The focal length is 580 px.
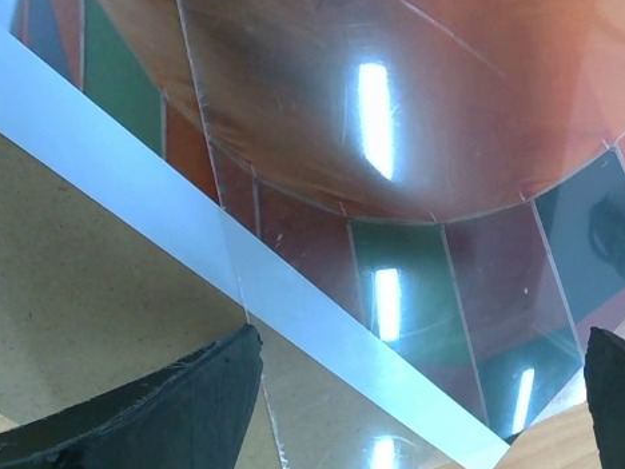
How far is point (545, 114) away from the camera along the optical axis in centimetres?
15.7

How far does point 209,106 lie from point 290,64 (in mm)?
20

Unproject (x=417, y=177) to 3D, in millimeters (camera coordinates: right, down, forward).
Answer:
(28, -15, 153)

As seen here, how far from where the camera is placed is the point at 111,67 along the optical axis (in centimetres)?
12.8

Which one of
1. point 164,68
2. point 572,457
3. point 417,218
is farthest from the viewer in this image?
point 572,457

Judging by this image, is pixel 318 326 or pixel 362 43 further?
pixel 318 326

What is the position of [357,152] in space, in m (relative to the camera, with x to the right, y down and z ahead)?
(0.012, -0.020, 0.147)

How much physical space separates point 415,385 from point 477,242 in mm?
50

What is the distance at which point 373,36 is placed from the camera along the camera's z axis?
0.452 ft

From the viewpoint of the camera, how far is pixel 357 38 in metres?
0.14

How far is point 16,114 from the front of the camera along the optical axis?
0.13 m

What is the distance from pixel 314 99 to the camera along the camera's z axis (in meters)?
0.14

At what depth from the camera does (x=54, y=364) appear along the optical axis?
5.75 inches

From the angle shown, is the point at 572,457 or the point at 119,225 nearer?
the point at 119,225

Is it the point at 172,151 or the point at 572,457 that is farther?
the point at 572,457

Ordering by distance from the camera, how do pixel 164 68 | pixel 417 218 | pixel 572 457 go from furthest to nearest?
pixel 572 457
pixel 417 218
pixel 164 68

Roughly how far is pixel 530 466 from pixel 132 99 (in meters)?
0.19

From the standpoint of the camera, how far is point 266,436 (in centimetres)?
17.0

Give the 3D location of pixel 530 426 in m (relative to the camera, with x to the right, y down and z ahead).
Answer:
(0.083, 0.074, 0.207)

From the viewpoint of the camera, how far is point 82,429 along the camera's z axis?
0.284ft

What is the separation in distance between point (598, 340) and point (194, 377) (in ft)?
0.30

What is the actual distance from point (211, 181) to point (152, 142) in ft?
0.05

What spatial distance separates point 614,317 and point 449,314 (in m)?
0.07
